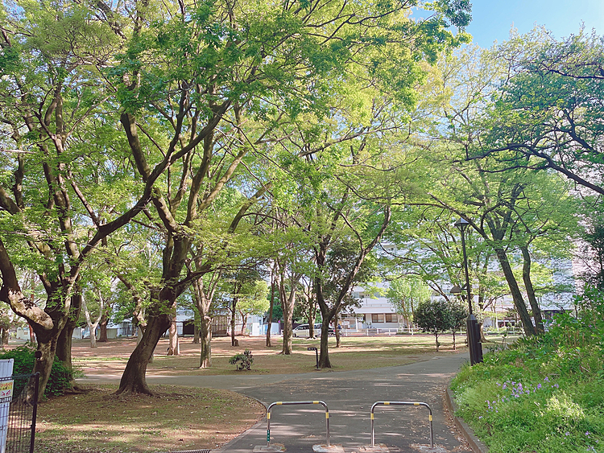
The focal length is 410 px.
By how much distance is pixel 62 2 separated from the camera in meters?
10.2

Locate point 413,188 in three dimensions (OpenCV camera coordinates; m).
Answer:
(3.99, -1.35, 14.70)

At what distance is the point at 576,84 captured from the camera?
1216 cm

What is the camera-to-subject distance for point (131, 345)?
44.7m

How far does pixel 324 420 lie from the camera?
8.78 metres

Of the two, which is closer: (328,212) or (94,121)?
(94,121)

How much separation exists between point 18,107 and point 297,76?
718 cm

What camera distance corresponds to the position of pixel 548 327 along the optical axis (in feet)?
36.3

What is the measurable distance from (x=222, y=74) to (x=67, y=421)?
839 centimetres

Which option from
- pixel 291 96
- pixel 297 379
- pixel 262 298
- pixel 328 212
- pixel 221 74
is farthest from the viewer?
pixel 262 298

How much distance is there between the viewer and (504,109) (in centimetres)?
1300

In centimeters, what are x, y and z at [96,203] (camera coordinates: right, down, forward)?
(-610, -67, 1220)

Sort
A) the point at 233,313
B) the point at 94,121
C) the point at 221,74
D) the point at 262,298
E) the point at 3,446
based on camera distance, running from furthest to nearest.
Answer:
the point at 262,298, the point at 233,313, the point at 94,121, the point at 221,74, the point at 3,446

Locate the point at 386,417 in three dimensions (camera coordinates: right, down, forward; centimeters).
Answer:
(186, 421, 907)

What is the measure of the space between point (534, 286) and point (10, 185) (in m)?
31.6

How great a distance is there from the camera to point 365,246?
22391mm

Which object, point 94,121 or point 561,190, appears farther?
point 561,190

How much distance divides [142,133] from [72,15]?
455 cm

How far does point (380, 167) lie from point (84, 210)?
1065 centimetres

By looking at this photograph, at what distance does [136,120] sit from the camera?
480 inches

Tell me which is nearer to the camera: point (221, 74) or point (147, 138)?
point (221, 74)

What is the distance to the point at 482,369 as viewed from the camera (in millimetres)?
10461

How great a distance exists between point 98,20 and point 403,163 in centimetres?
1031
